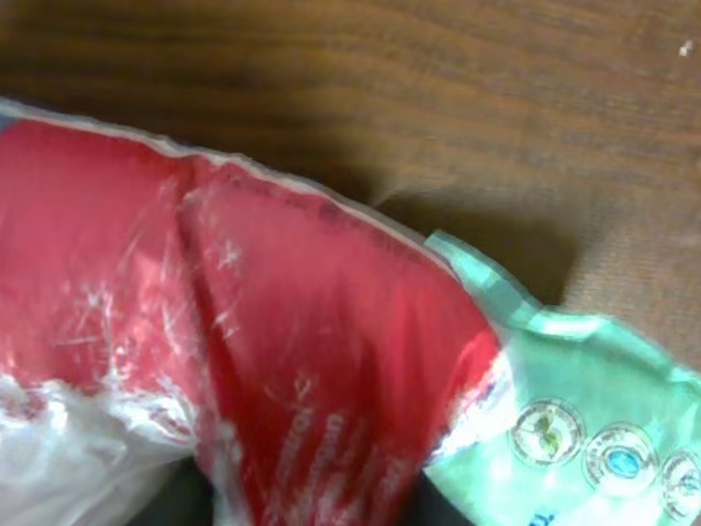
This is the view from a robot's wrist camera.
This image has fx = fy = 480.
1. To center the gripper on the mint-green packet, go left or right? Tell me briefly.
Should be right.
